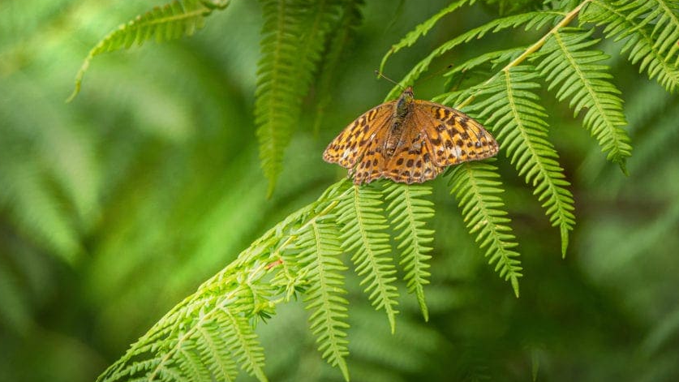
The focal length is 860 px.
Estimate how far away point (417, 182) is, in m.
0.328
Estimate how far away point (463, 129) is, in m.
0.327
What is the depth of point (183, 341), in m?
0.322
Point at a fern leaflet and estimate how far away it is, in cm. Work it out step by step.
Location: (530, 143)
Edge pixels: (500, 75), (568, 245)
Size in the image = sqrt((568 - 500)^2 + (245 - 75)^2) = 183 px
Actual size: about 6.8 cm
Depth = focal length * actual size / size in the image = 860 * 6.8 / 183 = 32.0 cm
